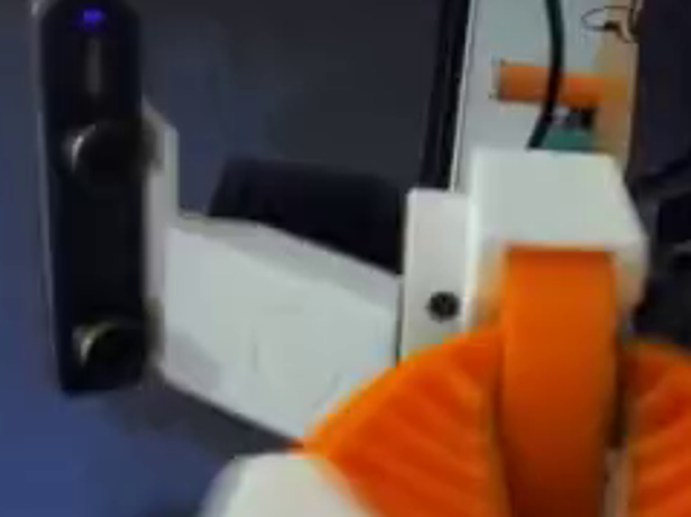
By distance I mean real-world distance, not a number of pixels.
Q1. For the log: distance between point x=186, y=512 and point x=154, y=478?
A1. 0.10 m

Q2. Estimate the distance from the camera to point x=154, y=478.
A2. 2.26 m

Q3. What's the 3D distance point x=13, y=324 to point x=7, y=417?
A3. 0.20 m

